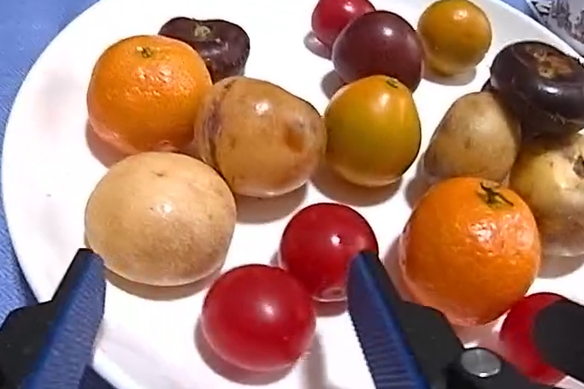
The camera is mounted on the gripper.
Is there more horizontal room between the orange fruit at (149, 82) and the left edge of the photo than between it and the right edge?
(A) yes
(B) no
B
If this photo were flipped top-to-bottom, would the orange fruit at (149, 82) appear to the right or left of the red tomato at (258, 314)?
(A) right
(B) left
B
